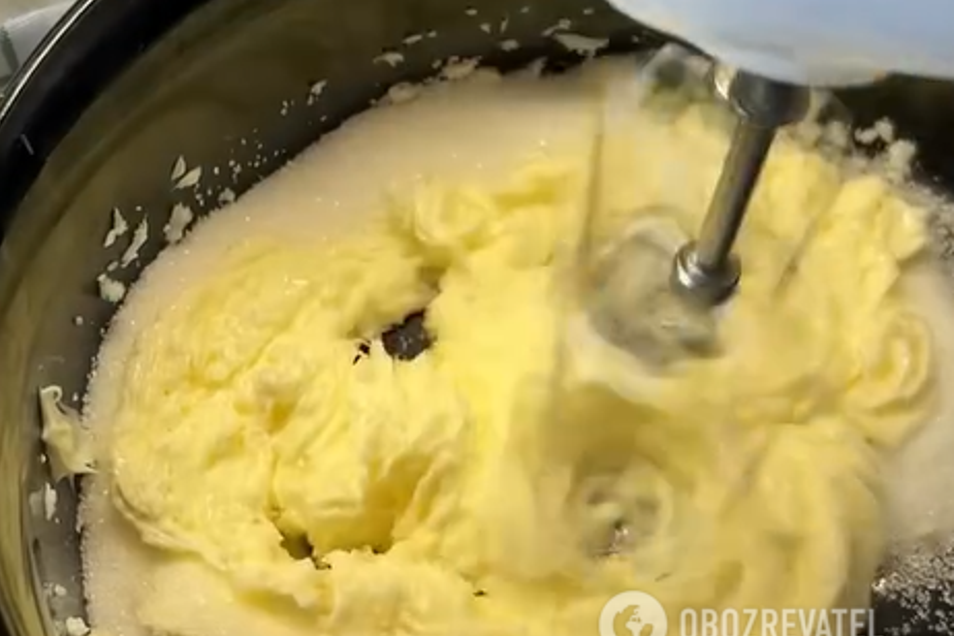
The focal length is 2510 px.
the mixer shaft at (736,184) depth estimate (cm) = 64.4
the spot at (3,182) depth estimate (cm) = 66.2
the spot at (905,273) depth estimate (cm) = 78.5
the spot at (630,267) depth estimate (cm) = 76.8
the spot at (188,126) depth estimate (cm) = 75.2
